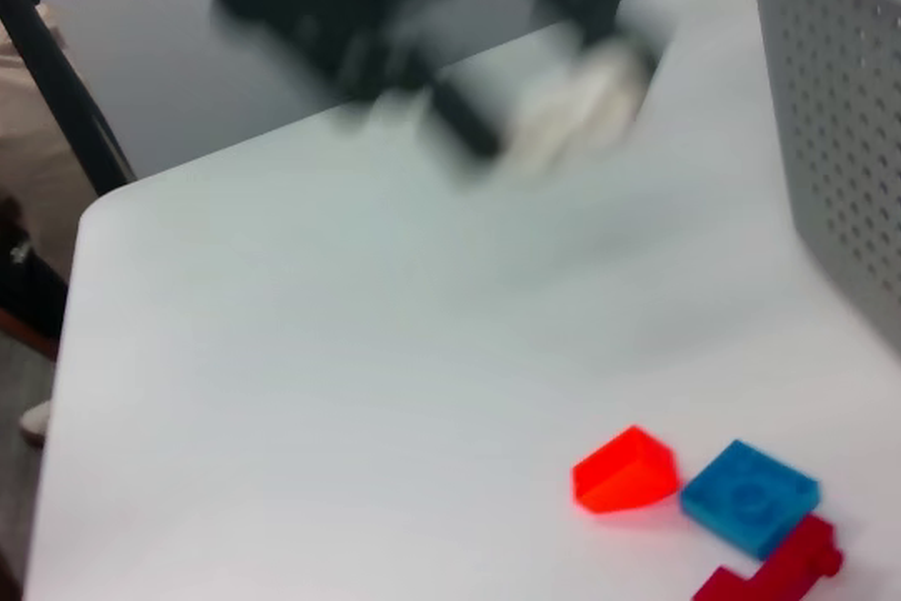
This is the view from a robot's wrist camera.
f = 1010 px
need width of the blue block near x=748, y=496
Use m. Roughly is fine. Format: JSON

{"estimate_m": 0.03}

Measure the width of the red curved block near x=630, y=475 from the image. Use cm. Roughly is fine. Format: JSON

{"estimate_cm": 2}

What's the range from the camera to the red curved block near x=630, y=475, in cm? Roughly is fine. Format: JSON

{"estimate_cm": 35}

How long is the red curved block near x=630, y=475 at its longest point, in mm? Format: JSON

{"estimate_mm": 37}

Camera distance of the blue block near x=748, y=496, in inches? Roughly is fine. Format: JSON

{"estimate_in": 13}

